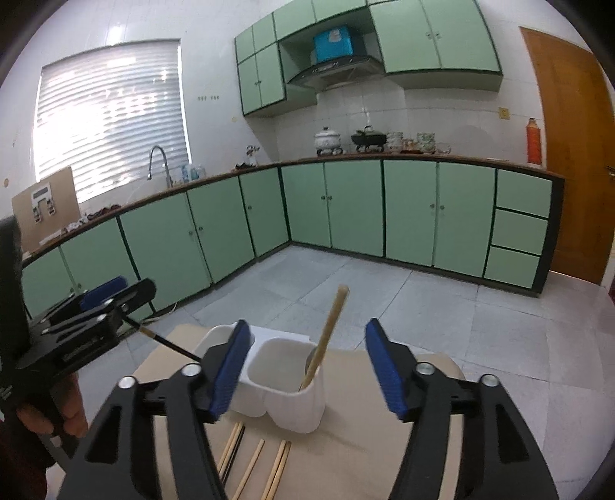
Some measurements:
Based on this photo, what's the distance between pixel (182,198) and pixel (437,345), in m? That's roughly 1.661 meters.
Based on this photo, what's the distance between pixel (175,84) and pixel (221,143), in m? That's roughly 0.809 meters.
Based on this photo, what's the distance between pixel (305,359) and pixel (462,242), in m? That's roughly 1.387 meters.
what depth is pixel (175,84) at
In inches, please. About 56.4 inches from the camera.
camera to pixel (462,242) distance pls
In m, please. I'd say 1.228 meters.
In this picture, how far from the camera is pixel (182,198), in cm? Pixel (182,198) sits about 132.6 centimeters away.
